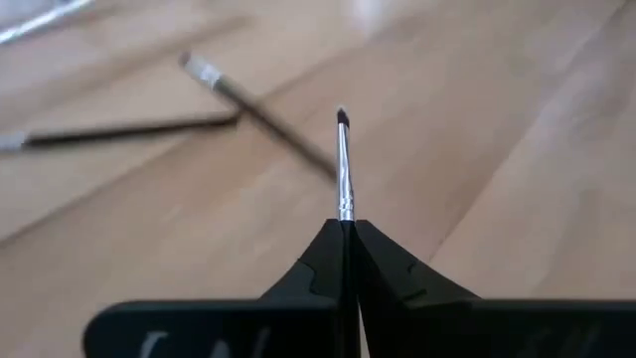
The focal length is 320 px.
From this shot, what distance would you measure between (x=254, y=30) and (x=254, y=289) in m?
0.19

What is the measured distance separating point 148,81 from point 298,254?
14.0cm

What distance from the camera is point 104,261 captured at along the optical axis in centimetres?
13.1

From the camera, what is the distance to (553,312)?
35mm

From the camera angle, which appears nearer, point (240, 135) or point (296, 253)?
point (296, 253)

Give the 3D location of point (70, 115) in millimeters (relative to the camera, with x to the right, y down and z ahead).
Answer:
(-133, -35, 169)

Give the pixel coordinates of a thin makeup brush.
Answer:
[344, 163]

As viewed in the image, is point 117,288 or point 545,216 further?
point 545,216

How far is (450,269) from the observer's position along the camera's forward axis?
0.15 m

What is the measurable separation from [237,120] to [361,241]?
12.7cm

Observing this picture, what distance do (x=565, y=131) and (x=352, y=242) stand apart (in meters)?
0.23

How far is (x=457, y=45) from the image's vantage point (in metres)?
0.28

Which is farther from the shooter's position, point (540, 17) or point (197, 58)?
point (540, 17)

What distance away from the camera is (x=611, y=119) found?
0.830 feet

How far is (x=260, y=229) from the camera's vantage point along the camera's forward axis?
0.15m

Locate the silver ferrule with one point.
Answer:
(346, 211)

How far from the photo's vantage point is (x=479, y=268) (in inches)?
6.22

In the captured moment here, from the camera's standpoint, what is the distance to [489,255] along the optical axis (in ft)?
0.54

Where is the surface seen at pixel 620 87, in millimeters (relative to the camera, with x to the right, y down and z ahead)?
(267, -85, 284)
